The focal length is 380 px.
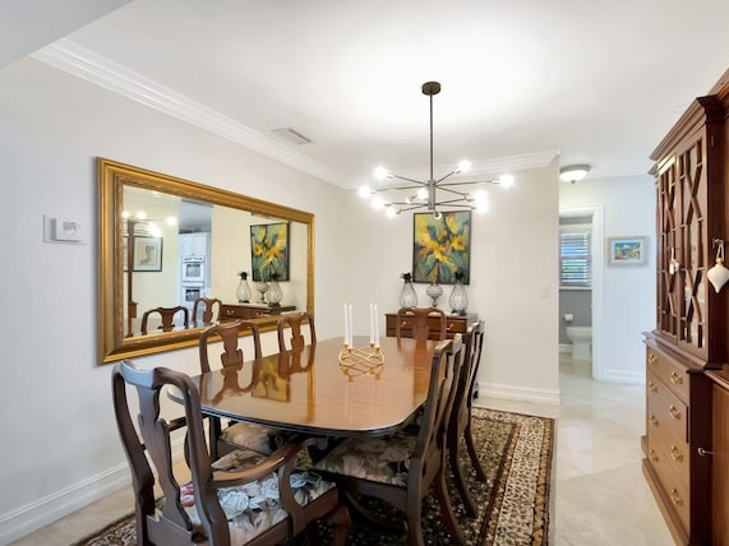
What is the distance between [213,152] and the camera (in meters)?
3.03

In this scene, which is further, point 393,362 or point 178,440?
point 178,440

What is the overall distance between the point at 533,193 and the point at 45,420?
4164mm

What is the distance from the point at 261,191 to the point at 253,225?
12.4 inches

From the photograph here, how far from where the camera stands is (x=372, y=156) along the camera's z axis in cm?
392

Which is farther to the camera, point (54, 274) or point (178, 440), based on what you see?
point (178, 440)

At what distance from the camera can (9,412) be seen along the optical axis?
1.92 meters

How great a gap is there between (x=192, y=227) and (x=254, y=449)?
1.80m

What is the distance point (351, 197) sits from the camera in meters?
4.81

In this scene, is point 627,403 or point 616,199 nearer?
point 627,403

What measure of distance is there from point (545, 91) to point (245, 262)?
8.97 feet

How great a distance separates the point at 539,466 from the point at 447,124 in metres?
2.60

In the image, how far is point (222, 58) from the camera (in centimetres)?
218

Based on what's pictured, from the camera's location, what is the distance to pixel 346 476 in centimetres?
159

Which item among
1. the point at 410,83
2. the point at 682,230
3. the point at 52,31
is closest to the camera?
the point at 52,31

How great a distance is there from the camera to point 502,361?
3964 mm

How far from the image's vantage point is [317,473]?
1611 mm

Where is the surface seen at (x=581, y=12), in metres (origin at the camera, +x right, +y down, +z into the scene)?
(1.00, -1.20, 1.71)

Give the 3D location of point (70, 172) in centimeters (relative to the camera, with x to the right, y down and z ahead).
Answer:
(-162, -55, 215)

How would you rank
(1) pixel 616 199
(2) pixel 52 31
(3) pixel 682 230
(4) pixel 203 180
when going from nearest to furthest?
(2) pixel 52 31, (3) pixel 682 230, (4) pixel 203 180, (1) pixel 616 199

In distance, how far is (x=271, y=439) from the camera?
185cm

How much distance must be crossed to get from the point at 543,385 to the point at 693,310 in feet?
7.28

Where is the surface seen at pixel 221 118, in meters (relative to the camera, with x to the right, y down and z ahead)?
(-1.10, -1.20, 2.97)
